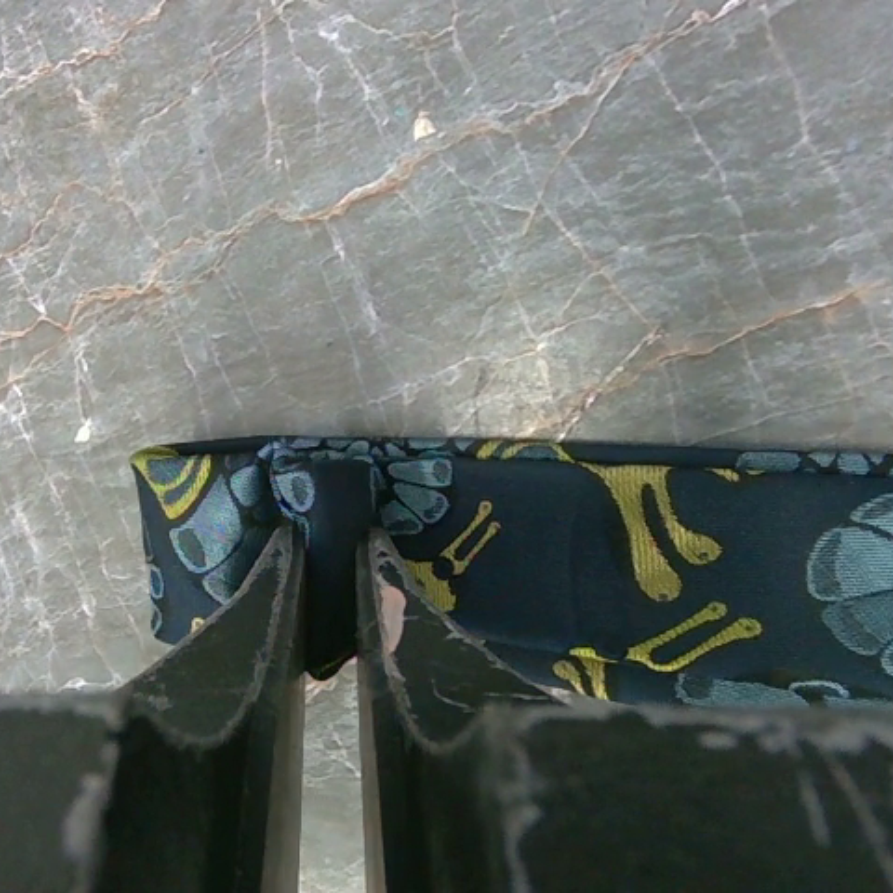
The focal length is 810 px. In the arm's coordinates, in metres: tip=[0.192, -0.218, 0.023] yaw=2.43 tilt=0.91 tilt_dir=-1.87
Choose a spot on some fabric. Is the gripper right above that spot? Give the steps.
Fabric: pixel (709, 577)
Going straight down, the gripper lands at: (364, 536)
Gap right in the image ≈ 0.064 m
Gap up in the image ≈ 0.001 m
Image right, in the arm's axes = (cos(yaw), sin(yaw)) = (cos(2.43), sin(2.43)) = (-0.757, 0.653)
Image up, in the arm's axes = (-sin(yaw), cos(yaw)) = (-0.653, -0.757)
Move = gap right × image right + gap up × image up = 0.064 × (-0.757, 0.653) + 0.001 × (-0.653, -0.757) = (-0.049, 0.041) m
Target = tip + move = (0.192, -0.218) + (-0.049, 0.041) = (0.143, -0.177) m
Distance to move = √((-0.049)² + 0.041²) = 0.064 m
Lined up (within 0.02 m)? 0.064 ≥ 0.02, so no
